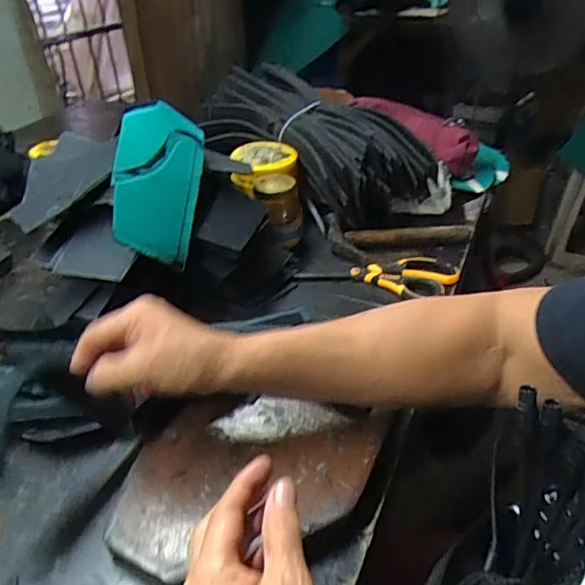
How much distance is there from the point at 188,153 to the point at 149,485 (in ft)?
1.05

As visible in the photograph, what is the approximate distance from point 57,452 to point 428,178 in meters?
0.56

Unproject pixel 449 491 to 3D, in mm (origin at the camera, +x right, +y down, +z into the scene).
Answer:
(334, 425, 1096)

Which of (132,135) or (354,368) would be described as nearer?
(354,368)

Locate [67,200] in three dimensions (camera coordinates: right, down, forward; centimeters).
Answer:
(-22.6, -9.3, 51.6)

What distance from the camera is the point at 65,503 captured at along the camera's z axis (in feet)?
1.31

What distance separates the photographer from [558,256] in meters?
1.79

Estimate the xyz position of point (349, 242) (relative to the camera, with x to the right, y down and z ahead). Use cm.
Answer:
(7.3, -6.4, 66.0)

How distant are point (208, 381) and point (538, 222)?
1.80 metres

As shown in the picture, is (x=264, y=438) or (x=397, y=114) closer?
(x=264, y=438)

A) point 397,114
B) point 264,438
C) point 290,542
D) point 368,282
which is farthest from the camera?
point 397,114

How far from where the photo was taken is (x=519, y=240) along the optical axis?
6.138 ft

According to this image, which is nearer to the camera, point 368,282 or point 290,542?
point 290,542

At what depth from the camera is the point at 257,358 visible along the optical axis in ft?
1.21

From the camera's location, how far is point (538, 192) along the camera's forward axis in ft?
5.97

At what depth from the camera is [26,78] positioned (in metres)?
1.61

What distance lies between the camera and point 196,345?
366mm

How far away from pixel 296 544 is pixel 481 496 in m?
0.95

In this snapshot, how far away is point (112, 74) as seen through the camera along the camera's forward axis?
2.28 m

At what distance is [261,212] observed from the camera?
0.58 metres

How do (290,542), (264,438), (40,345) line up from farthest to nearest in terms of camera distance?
(40,345), (264,438), (290,542)

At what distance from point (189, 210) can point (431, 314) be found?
0.27 m

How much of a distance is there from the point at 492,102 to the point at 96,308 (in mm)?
1795
